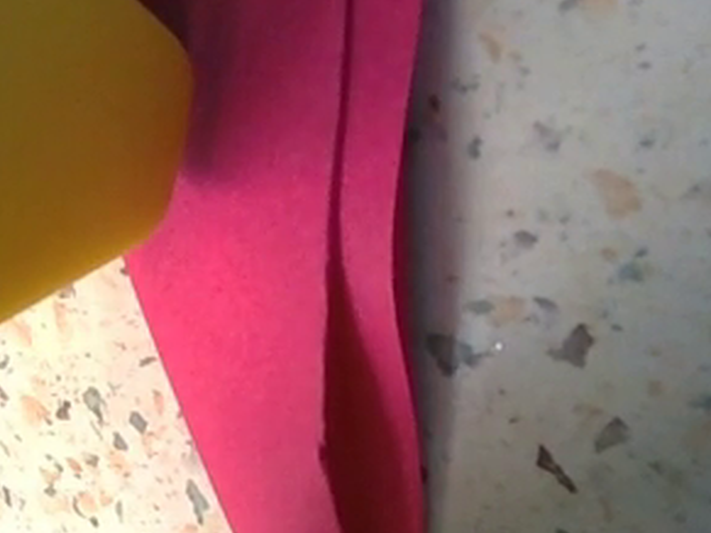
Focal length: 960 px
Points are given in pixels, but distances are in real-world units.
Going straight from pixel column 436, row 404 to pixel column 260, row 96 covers 1 inch.
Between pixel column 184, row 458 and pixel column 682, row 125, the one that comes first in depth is pixel column 682, row 125.
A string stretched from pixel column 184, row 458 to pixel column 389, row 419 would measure 1 inch.
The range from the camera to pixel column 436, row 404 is 3 inches.
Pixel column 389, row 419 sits 3 inches from the camera.
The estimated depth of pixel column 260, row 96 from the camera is 3 inches.
